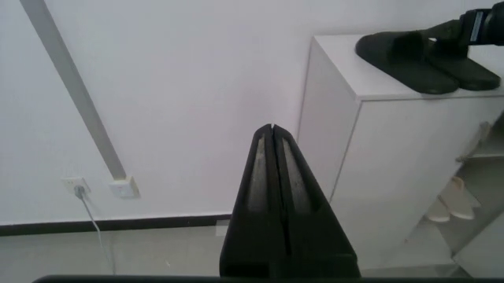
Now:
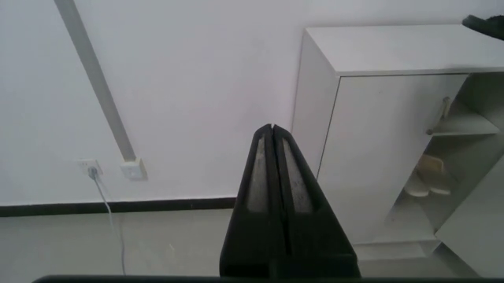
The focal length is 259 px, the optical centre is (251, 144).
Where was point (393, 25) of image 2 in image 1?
hidden
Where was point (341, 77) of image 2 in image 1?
[362, 101]
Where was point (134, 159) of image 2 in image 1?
[124, 177]
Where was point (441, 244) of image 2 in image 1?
[458, 268]
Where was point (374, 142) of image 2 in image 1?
[395, 171]
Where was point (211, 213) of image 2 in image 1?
[209, 231]
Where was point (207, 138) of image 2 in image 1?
[203, 155]
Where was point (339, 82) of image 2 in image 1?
[360, 107]
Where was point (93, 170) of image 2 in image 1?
[80, 188]
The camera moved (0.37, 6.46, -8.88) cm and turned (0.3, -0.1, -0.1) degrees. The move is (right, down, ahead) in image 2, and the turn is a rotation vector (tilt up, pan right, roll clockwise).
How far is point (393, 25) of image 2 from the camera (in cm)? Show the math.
In image 1: hidden, so can't triangulate
Estimated depth ≈ 75.6 cm
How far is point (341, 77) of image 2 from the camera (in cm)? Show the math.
In image 1: (362, 101)
Lens distortion: small
Without the rotation = (362, 101) rotated by (-0.3, 0.1, 0.1) degrees = (363, 103)
Shift in y = 103 - 77 = 26 px
Pixels from centre = 103 - 144 = -41 px
Depth = (focal length × move down - pixels from centre × move ahead) / shift = (259 × 6.46 - (-41) × (-8.88)) / 26 = (1673.14 - 364.08) / 26 = 1309.06 / 26 = 50.3 cm
